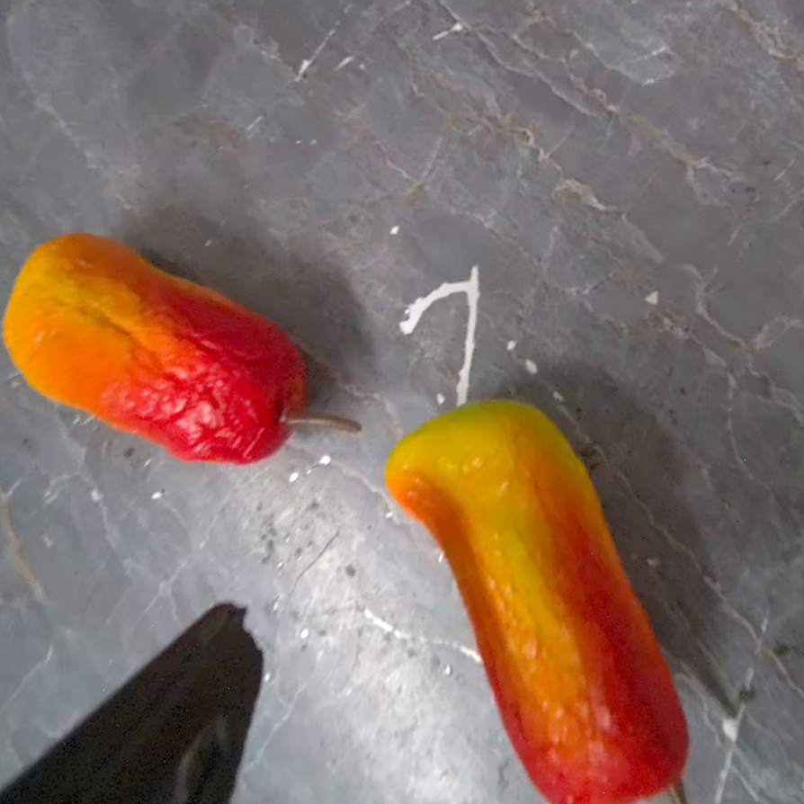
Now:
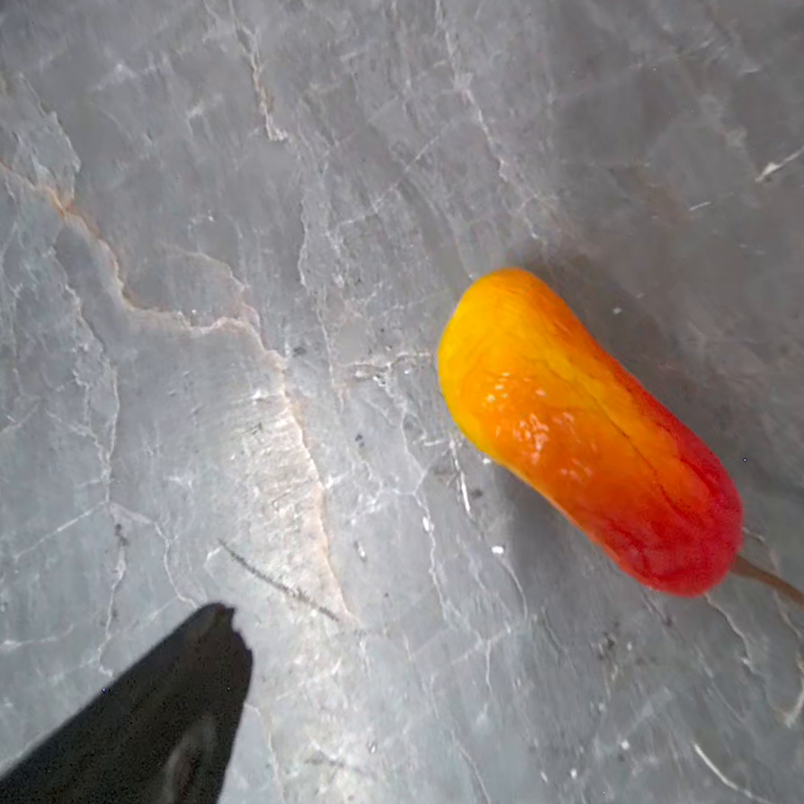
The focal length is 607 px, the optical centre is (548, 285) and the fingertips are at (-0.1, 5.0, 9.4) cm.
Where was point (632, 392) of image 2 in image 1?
[145, 294]
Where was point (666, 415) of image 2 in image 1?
[184, 306]
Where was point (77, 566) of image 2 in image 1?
out of view
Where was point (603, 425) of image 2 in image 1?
[104, 331]
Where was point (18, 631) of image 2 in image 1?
out of view
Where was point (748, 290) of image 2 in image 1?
[312, 178]
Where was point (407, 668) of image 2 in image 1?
[108, 633]
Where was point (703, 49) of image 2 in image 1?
out of view
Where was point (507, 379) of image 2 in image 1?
[36, 324]
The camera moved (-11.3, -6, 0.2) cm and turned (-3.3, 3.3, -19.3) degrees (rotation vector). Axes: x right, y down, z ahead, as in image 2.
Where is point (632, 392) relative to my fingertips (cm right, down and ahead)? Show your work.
In image 1: (145, 294)
Lens distortion: small
Without the rotation = (145, 294) rotated by (3.3, -3.3, 19.3) degrees = (117, 113)
Disparity in x = 117 − 632 = -515 px
Pixels from centre = 117 − 548 = -431 px
Depth = (focal length × move right − pixels from centre × move ahead) ÷ disparity = (607 × (-11.3) − (-431) × 0.2) ÷ (-515) = (-6859.1 − (-86.2)) ÷ (-515) = -6772.9 ÷ (-515) = 13.2 cm
Right of the camera = (x − centre x) × depth ÷ focal length = (632 − 548) × 13.2 ÷ 607 = 1.8 cm
Down from the camera = (y − centre y) × depth ÷ focal length = (392 − 285) × 13.2 ÷ 607 = 2.3 cm
Offset = (right, down, depth) − fingertips = (1.8, 2.3, 13.2) − (-0.1, 5.0, 9.4) = (1.9, -2.7, 3.8) cm
Would the fingertips close on that exact spot? no
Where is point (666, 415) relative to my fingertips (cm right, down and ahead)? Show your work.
In image 1: (184, 306)
Lens distortion: small
Without the rotation = (184, 306) rotated by (3.3, -3.3, 19.3) degrees = (153, 139)
Disparity in x = 153 − 666 = -513 px
Pixels from centre = 153 − 548 = -395 px
Depth = (focal length × move right − pixels from centre × move ahead) ÷ disparity = (607 × (-11.3) − (-395) × 0.2) ÷ (-513) = (-6859.1 − (-79)) ÷ (-513) = -6780.1 ÷ (-513) = 13.2 cm
Right of the camera = (x − centre x) × depth ÷ focal length = (666 − 548) × 13.2 ÷ 607 = 2.6 cm
Down from the camera = (y − centre y) × depth ÷ focal length = (415 − 285) × 13.2 ÷ 607 = 2.8 cm
Offset = (right, down, depth) − fingertips = (2.6, 2.8, 13.2) − (-0.1, 5.0, 9.4) = (2.7, -2.2, 3.8) cm
Would the fingertips close on that exact spot? no
